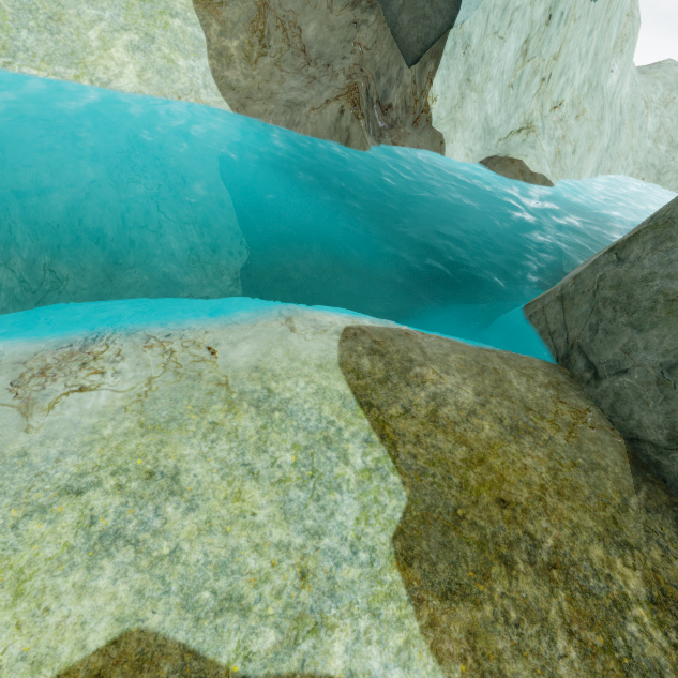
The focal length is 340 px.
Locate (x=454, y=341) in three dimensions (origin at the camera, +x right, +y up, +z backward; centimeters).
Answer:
(254, -5, -754)

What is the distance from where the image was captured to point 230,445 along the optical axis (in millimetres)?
4543

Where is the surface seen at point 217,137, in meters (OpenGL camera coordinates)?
(-5.15, 8.56, -14.58)

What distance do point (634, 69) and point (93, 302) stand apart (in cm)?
3894

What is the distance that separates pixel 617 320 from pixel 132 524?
8503mm

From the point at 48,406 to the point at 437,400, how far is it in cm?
564

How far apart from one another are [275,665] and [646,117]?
133 feet

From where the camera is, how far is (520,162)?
18160 millimetres

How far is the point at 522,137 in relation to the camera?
1873cm

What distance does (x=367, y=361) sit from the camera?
6.22m

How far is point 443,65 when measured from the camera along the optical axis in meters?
16.8

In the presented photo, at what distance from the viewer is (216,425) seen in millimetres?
4680

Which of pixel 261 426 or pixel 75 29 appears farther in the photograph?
pixel 75 29

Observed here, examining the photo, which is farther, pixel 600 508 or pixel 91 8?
pixel 91 8

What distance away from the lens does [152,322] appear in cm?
613

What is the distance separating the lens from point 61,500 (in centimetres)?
369

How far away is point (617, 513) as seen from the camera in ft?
17.3

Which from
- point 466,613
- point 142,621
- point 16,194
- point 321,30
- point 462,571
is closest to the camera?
point 142,621

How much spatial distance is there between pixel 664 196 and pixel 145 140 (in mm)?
36394

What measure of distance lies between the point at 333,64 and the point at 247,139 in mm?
5222

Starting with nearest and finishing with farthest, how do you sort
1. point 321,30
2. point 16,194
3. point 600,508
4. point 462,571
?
1. point 462,571
2. point 600,508
3. point 16,194
4. point 321,30

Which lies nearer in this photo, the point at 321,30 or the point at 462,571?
the point at 462,571

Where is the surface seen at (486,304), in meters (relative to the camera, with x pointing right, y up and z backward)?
(5.93, 1.37, -13.73)
